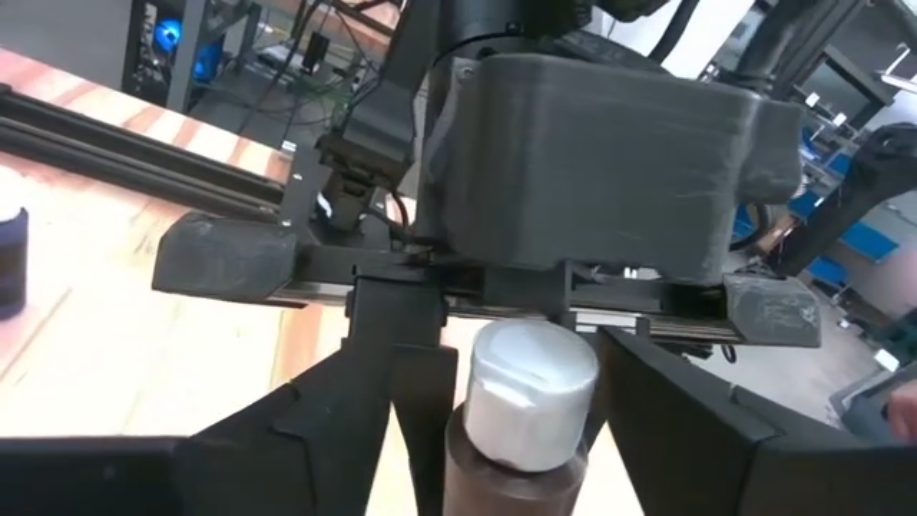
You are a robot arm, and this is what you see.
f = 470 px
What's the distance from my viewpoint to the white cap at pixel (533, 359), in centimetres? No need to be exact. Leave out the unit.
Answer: 9
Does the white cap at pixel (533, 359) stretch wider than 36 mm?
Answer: Nope
